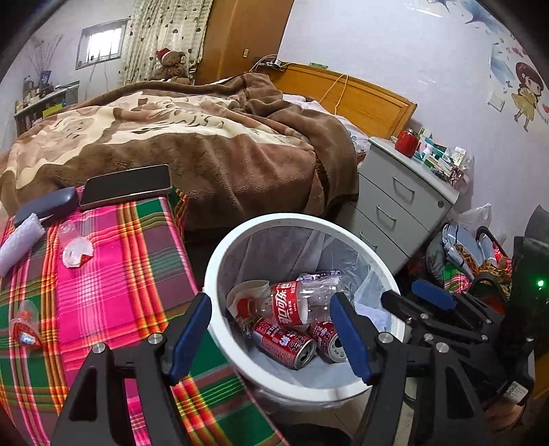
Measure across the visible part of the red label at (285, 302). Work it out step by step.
Real size ≈ 5.5 cm
Edge pixels: (284, 282), (288, 325)
Size in pixels = sqrt((288 - 284)^2 + (325 - 282)^2) = 43 px
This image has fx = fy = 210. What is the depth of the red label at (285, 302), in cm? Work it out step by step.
Distance from the camera = focal length * real size / size in pixels = 210 * 5.5 / 43 = 26.9 cm
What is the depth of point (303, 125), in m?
0.70
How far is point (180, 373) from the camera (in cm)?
6.4
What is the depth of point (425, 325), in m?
0.11
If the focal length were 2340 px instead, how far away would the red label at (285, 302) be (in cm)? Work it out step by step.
Distance from the camera = focal length * real size / size in pixels = 2340 * 5.5 / 43 = 299.3 cm
